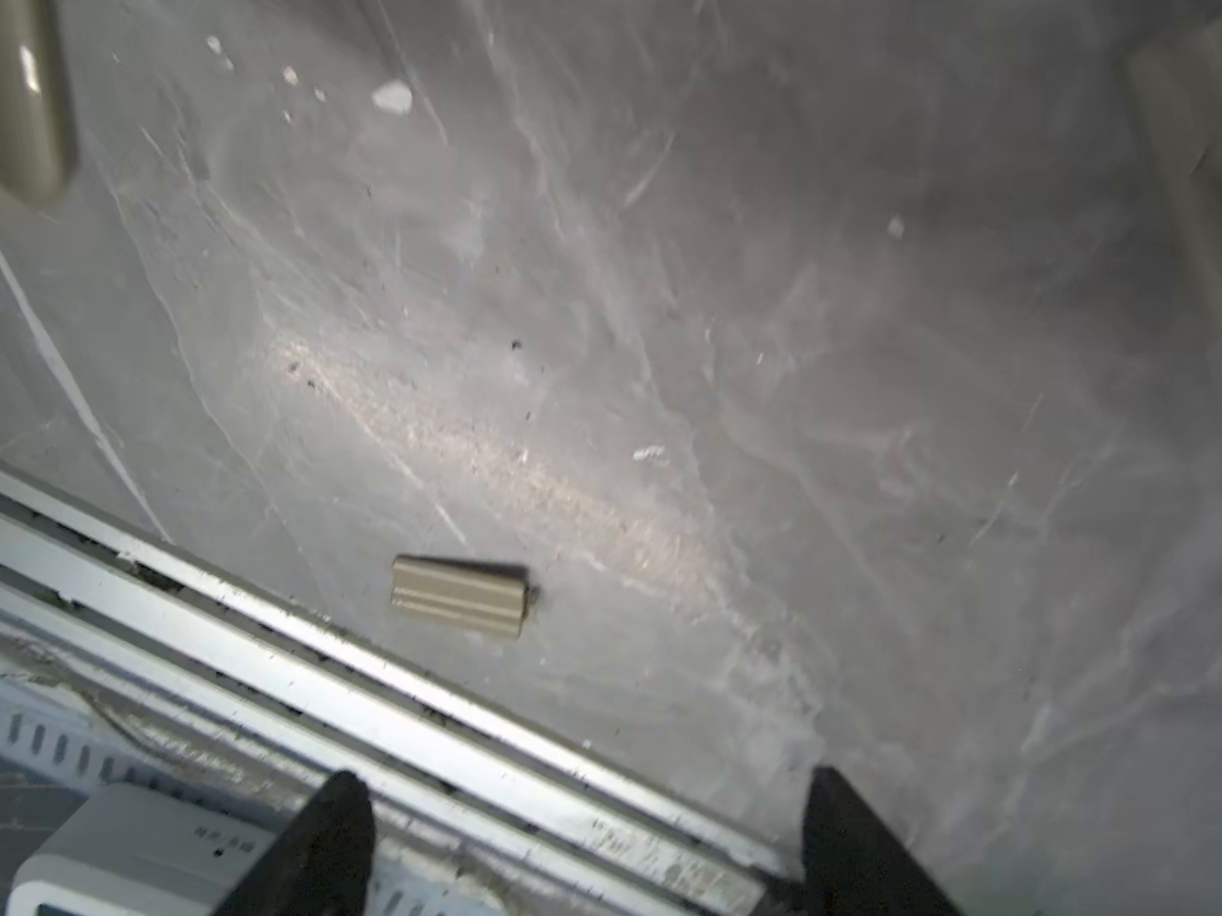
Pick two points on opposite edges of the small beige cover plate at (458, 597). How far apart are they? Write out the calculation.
Actual span ≈ 5.5 cm
Edge pixels: (393, 580), (525, 608)
Span in pixels = √((525 - 393)² + (608 - 580)²) = 135 px
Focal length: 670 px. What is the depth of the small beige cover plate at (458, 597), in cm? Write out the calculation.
Depth = focal length · actual span / span in pixels = 670 · 5.5 / 135 = 27.3 cm
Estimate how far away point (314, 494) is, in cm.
26.8
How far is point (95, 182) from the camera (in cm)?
24.2
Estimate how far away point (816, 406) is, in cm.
24.7
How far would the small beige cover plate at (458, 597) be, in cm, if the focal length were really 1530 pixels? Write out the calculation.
Depth = focal length · actual span / span in pixels = 1530 · 5.5 / 135 = 62.3 cm
